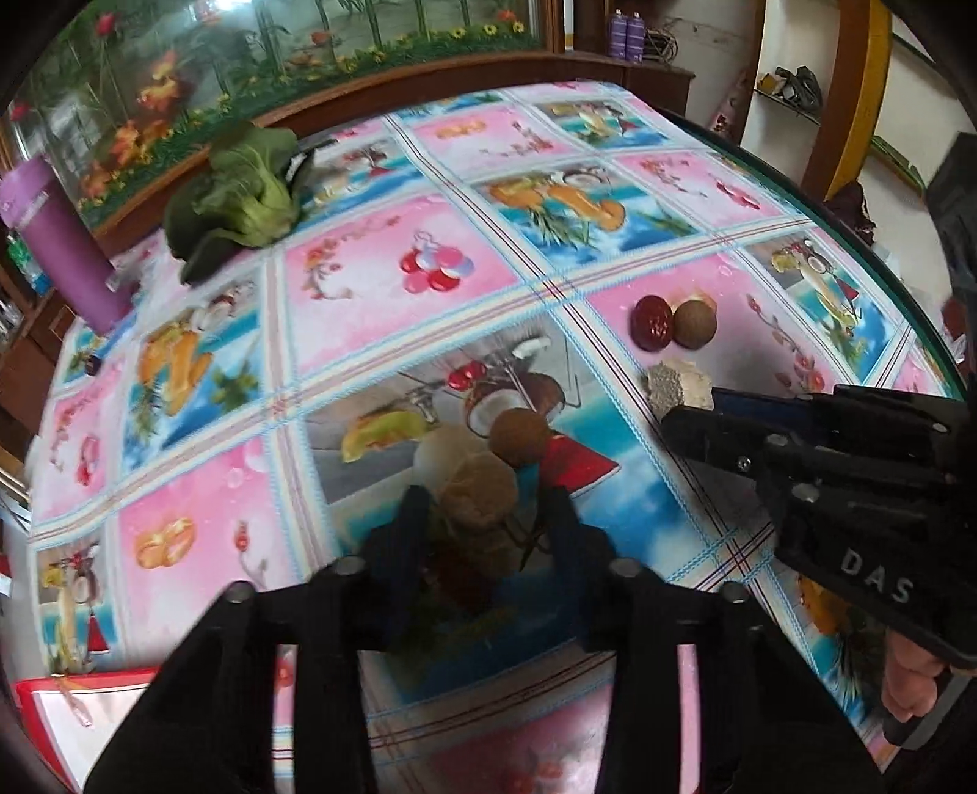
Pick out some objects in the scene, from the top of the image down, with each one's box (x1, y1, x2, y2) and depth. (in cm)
green leafy vegetable: [164, 123, 299, 284]; 19.2 cm
brown round nut: [630, 295, 674, 352]; 15.1 cm
brown round nut: [674, 299, 717, 350]; 14.7 cm
brown round nut: [489, 408, 551, 468]; 12.4 cm
beige round nut: [413, 424, 487, 498]; 14.2 cm
brown round nut: [438, 452, 518, 530]; 12.0 cm

